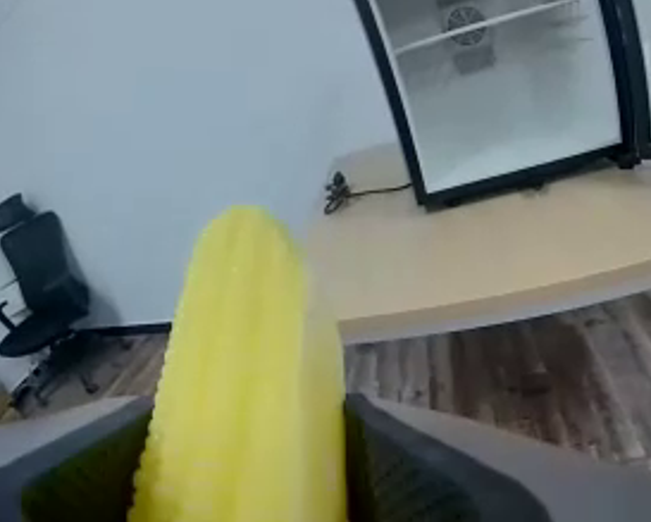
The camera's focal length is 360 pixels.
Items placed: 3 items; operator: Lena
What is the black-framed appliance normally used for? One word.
Cooling
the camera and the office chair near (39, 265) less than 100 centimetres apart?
no
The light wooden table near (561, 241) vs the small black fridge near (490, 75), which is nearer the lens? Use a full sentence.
Of the two, the light wooden table near (561, 241) and the small black fridge near (490, 75), the one nearest the camera is the light wooden table.
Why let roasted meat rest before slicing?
Resting helps the meat keep its juices when it is cut.
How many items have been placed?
3 items
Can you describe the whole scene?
A gripper holds a yellow object that looks like an ear of corn. Behind it, a small black-framed fridge stands on a light wooden table beside a plain wall. A black office chair is on the left, on a wood-look floor.
